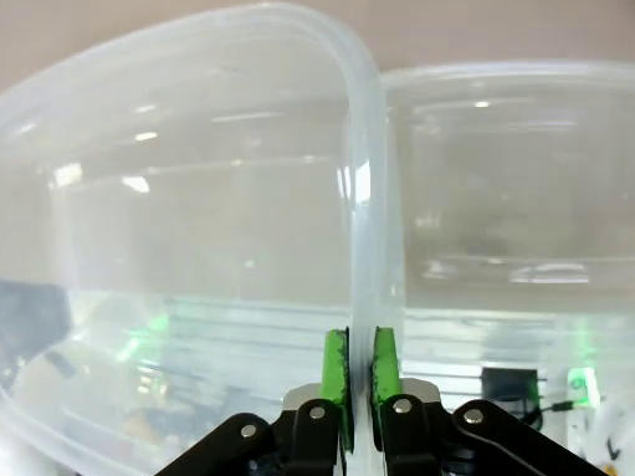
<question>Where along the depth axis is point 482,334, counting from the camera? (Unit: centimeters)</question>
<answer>40.7 cm</answer>
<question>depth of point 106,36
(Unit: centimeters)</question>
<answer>43.6 cm</answer>
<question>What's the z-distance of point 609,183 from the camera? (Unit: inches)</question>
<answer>12.9 in</answer>
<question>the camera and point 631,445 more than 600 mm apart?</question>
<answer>no</answer>
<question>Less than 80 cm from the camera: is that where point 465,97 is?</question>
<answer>yes</answer>
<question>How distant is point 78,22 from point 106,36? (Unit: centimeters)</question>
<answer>5.6 cm</answer>
